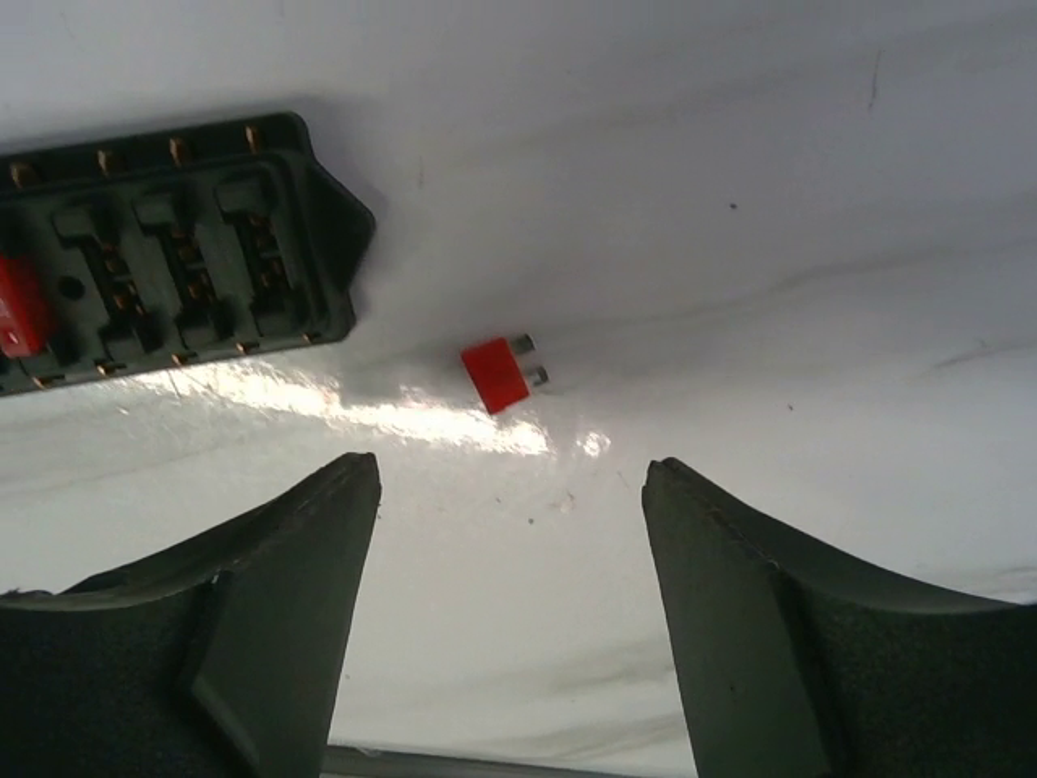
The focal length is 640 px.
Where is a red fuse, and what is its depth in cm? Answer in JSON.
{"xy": [26, 316], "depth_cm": 11.9}
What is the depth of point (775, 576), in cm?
8.0
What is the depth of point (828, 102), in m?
0.146
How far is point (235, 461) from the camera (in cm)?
17.3
